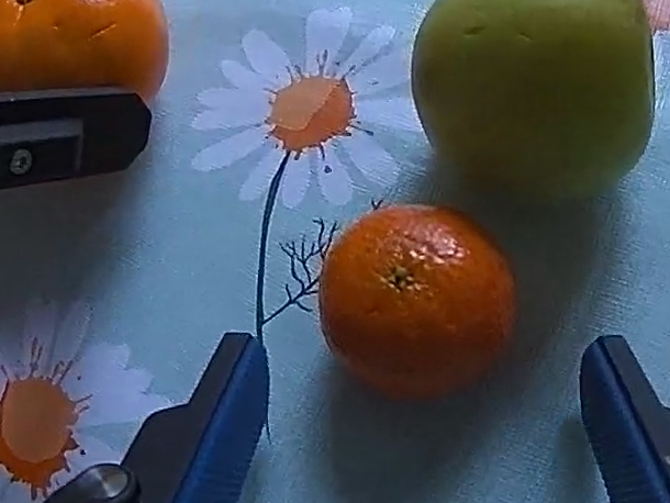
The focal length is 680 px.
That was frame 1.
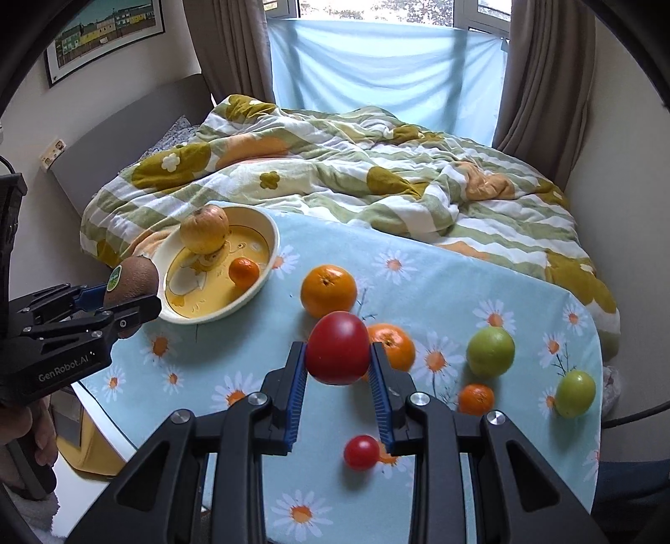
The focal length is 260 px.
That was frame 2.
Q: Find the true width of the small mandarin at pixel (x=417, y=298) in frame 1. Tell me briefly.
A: The width of the small mandarin at pixel (x=417, y=298) in frame 1 is 1.3 in.
